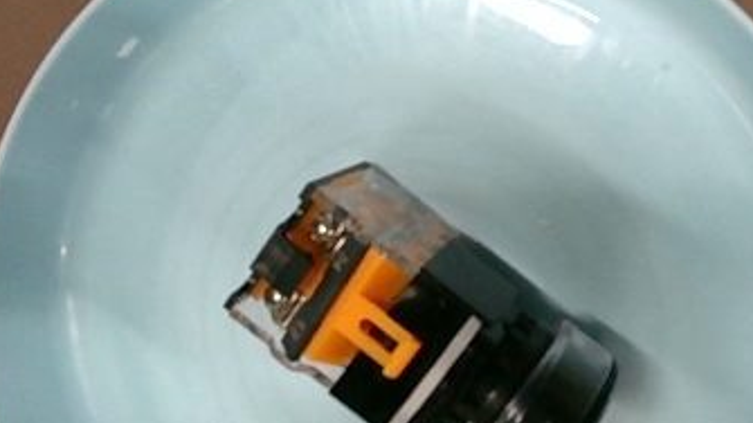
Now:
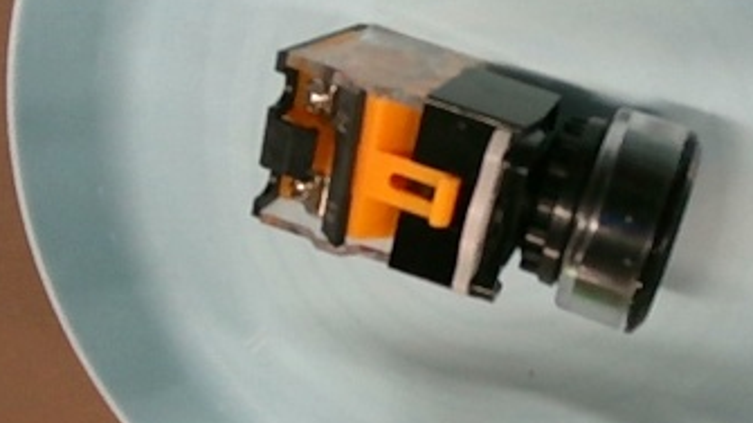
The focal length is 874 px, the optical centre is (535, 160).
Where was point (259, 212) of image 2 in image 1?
[231, 306]
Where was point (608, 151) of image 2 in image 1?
[549, 360]
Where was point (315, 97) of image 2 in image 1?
[322, 229]
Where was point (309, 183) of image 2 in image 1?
[285, 297]
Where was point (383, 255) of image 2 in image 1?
[328, 382]
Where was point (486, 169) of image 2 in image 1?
[452, 349]
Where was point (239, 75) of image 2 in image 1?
[234, 158]
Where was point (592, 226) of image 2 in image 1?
[517, 419]
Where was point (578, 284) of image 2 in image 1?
out of view
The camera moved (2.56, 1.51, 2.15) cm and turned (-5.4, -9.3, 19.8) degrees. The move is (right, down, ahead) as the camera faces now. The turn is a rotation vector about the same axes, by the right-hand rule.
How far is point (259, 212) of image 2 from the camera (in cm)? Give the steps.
Match in image 1: (231, 306)
Lens distortion: small
Without the rotation = (231, 306) rotated by (5.4, 9.3, -19.8) degrees = (433, 286)
Disparity in x = 433 - 259 = 174 px
Pixels from centre = 433 - 535 = -102 px
Depth = (focal length · move right - pixels from centre · move ahead) / disparity = (874 · 2.56 - (-102) · 2.15) / 174 = (2237.44 - (-219.3)) / 174 = 2456.74 / 174 = 14.1 cm
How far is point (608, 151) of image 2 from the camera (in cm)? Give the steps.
Match in image 1: (549, 360)
Lens distortion: small
Without the rotation = (549, 360) rotated by (5.4, 9.3, -19.8) degrees = (742, 239)
Disparity in x = 742 - 608 = 134 px
Pixels from centre = 742 - 535 = 207 px
Depth = (focal length · move right - pixels from centre · move ahead) / disparity = (874 · 2.56 - 207 · 2.15) / 134 = (2237.44 - 445.05) / 134 = 1792.39 / 134 = 13.4 cm
